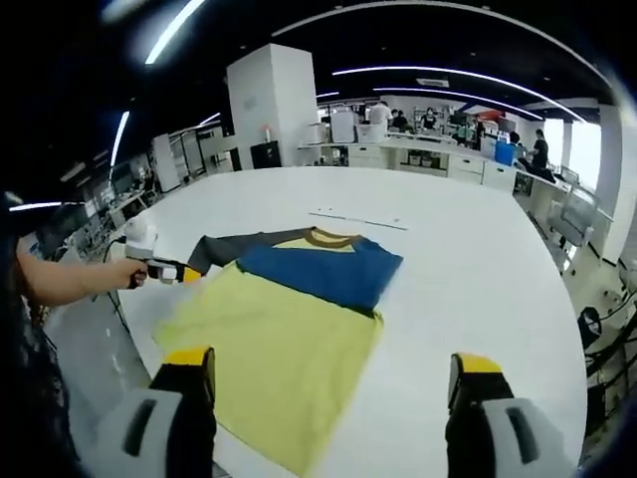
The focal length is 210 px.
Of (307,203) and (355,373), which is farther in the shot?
(307,203)

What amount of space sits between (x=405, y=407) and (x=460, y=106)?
6.752 meters

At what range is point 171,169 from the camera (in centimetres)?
401.7

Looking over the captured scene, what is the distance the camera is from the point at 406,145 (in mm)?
1963

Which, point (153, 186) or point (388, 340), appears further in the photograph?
point (153, 186)

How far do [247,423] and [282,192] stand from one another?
791mm

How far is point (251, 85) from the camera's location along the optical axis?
2.067m

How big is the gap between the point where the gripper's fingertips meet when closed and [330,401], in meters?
0.128

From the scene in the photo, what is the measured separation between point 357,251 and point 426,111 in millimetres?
6187

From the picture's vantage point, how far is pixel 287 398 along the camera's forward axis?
7.92 inches

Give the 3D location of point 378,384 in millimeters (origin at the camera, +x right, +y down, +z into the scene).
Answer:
(59, 152, 208)

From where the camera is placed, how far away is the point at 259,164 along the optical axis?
257.4 cm

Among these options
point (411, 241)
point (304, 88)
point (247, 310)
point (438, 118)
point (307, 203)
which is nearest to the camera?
point (247, 310)

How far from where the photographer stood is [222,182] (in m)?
1.232

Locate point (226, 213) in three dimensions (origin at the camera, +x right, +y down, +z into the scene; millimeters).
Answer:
(-379, -156, 704)

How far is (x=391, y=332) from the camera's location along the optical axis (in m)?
0.269

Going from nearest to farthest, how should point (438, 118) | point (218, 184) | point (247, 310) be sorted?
point (247, 310)
point (218, 184)
point (438, 118)

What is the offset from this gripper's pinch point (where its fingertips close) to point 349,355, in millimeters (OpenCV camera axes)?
(16, 71, 117)

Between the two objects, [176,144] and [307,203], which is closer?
[307,203]

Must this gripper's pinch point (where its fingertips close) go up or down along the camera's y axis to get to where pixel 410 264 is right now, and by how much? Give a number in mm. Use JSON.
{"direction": "up", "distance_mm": 38}

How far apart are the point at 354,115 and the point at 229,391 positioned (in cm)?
259.3

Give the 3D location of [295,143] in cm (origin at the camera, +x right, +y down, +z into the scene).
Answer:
(-46.7, -156.3, 262.1)

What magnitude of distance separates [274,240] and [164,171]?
18.693 feet

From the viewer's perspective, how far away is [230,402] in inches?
7.58

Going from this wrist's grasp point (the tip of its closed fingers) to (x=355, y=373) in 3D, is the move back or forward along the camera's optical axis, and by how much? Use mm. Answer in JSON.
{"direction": "forward", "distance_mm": 95}

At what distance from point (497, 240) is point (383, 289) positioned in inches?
14.78

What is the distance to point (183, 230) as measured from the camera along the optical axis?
0.647 m
